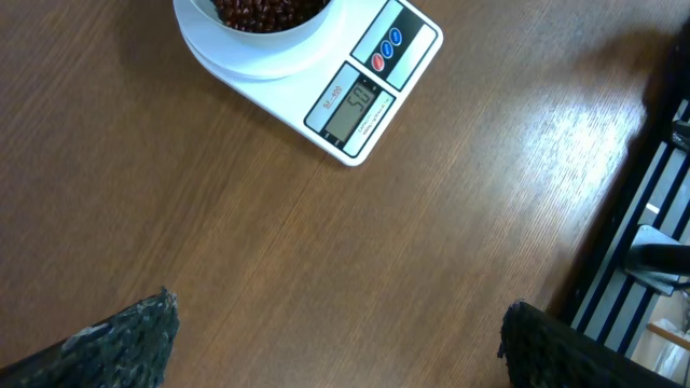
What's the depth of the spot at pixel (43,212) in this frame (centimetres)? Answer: 31
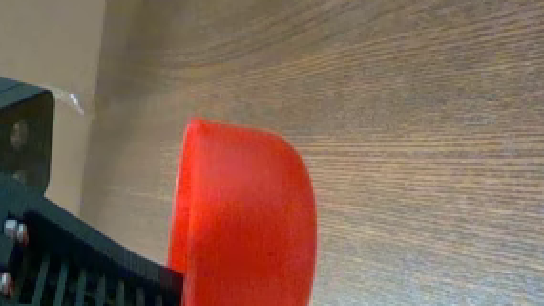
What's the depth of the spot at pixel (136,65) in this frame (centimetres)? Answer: 67
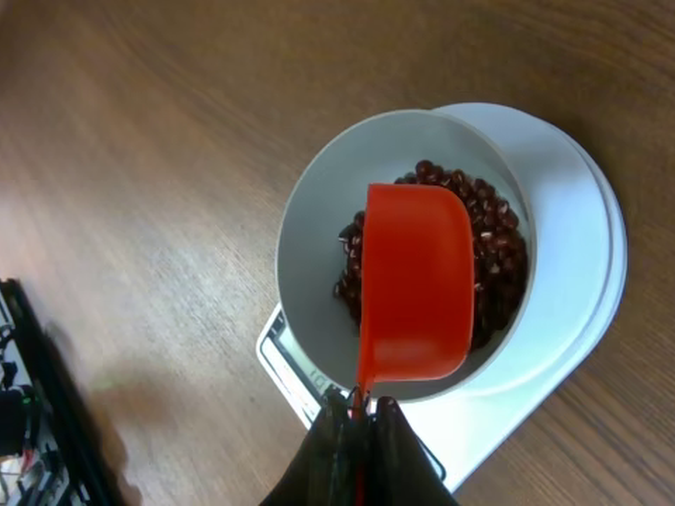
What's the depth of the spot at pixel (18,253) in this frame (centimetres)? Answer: 61
